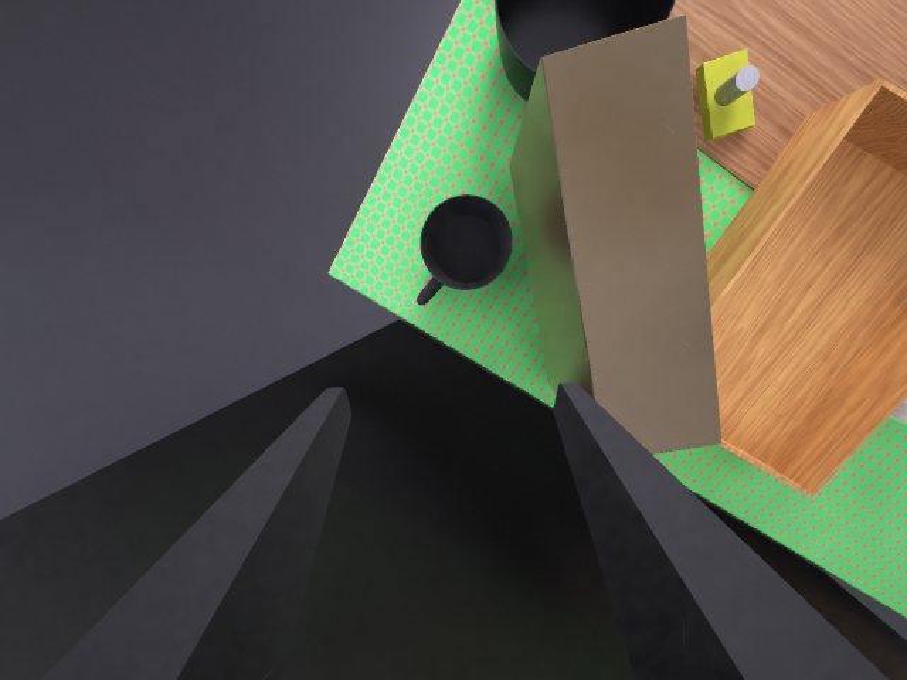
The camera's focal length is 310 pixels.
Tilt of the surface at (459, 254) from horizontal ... 0°
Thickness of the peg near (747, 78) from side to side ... 1.9 centimeters
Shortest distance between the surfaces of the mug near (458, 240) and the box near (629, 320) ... 1.9 centimeters
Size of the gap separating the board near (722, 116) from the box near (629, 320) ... 11.2 centimeters
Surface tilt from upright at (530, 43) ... 90°
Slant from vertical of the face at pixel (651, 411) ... 90°
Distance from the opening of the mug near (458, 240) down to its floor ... 5.8 centimeters
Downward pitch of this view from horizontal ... 79°
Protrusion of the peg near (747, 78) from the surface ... 2.4 centimeters
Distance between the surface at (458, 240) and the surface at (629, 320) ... 19.9 centimeters
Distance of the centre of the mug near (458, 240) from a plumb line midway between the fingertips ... 8.2 centimeters
